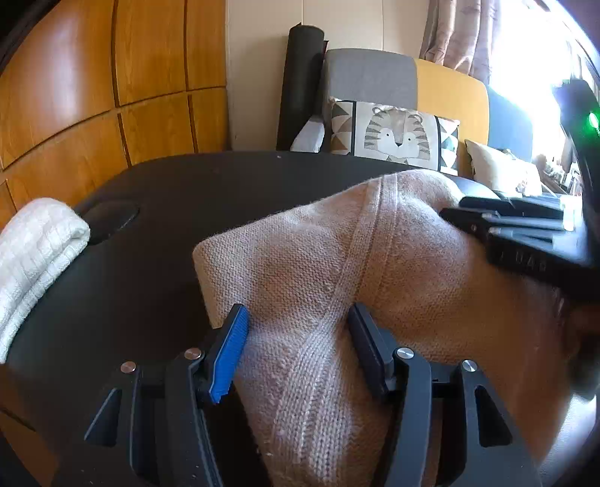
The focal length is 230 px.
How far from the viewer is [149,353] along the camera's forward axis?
11.3 centimetres

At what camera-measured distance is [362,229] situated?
137mm

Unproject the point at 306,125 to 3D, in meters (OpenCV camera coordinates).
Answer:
(0.033, -0.411, 0.686)

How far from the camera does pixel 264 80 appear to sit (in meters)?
0.927

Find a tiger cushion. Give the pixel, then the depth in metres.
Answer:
[398, 135], 0.664 metres

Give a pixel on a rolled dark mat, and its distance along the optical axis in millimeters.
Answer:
[300, 86], 780 millimeters

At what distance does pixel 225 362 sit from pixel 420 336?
0.089 metres

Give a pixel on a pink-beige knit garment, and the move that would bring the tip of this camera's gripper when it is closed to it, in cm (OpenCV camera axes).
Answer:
(319, 255), offset (1.3, -3.1, -0.4)

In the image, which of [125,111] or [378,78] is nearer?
[125,111]

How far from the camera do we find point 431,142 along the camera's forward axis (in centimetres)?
64.6

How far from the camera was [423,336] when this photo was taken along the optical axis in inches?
3.69

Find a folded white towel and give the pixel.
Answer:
(34, 255)

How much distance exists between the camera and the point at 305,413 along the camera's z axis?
67mm

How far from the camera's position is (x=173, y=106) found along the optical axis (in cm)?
62.3

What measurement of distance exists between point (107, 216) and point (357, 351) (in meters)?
0.360

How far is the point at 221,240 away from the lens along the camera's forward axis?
0.446ft

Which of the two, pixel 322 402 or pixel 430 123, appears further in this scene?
pixel 430 123

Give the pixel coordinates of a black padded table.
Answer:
(188, 187)

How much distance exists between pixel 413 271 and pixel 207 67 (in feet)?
3.722

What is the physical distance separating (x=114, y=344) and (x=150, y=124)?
28.53 inches

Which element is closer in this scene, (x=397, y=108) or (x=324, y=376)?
(x=324, y=376)

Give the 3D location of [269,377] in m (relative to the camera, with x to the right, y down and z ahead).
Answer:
(-0.011, 0.052, 0.082)
